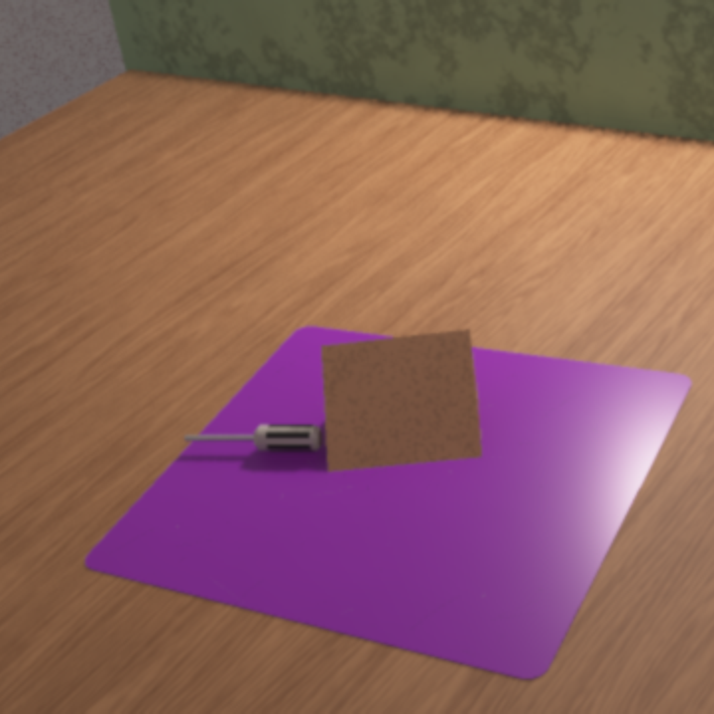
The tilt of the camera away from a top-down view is 58 degrees.
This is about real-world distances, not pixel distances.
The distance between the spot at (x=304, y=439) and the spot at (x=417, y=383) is 87 mm.
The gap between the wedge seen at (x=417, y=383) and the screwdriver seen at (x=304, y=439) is 5 mm.
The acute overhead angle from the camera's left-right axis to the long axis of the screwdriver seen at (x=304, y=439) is 11 degrees.
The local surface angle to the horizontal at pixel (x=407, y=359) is 39 degrees.
